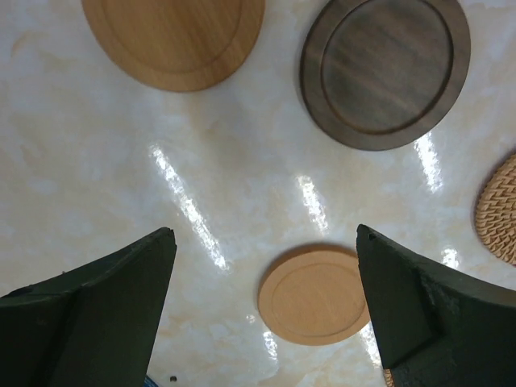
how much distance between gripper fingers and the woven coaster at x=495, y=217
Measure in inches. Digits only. 6.4
